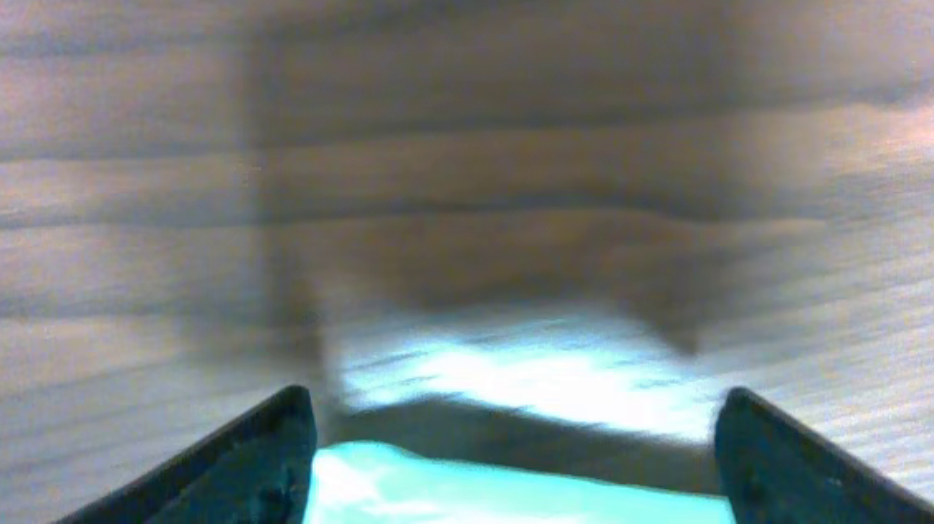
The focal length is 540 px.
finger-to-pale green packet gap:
3.3 centimetres
